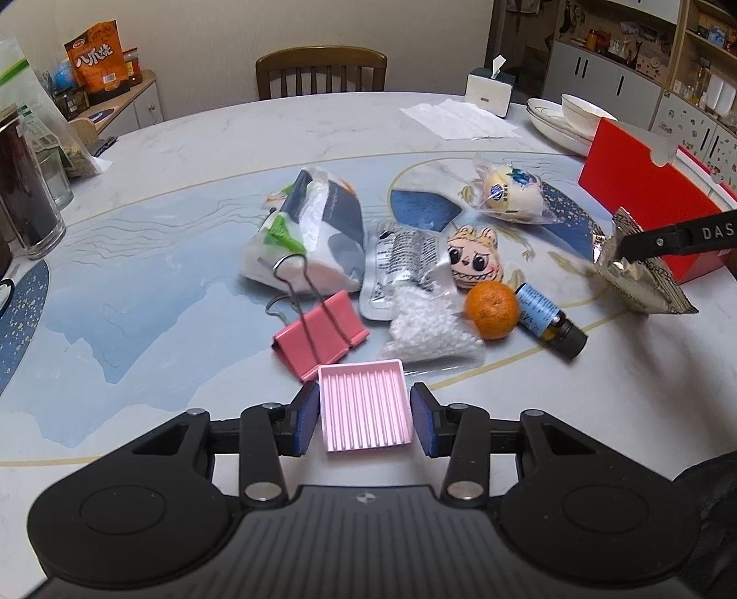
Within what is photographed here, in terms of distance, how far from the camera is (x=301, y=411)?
115mm

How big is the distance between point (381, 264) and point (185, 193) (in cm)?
24.5

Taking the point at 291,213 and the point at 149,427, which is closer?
the point at 149,427

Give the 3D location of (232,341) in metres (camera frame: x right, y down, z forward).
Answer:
(-0.086, 0.022, 0.212)

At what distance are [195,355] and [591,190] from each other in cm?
49.5

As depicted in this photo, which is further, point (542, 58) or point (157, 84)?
point (542, 58)

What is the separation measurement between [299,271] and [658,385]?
0.945 ft

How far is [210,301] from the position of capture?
23.3 centimetres

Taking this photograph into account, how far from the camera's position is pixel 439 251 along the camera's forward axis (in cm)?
24.1

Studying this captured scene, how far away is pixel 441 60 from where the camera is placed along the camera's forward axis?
44.12 inches

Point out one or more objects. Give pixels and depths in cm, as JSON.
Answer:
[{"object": "worktop", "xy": [161, 286], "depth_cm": 24.1}, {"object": "pink tray", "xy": [364, 406], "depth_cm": 15.8}]

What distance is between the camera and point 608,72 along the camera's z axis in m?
1.44

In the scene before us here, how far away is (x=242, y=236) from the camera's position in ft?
0.93

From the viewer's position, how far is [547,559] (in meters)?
0.04

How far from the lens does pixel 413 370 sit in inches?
7.98

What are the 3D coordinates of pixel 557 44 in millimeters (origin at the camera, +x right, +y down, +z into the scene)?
(1454, -1988, 1729)

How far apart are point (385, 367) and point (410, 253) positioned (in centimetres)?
10.5

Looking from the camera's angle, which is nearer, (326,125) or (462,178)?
(462,178)
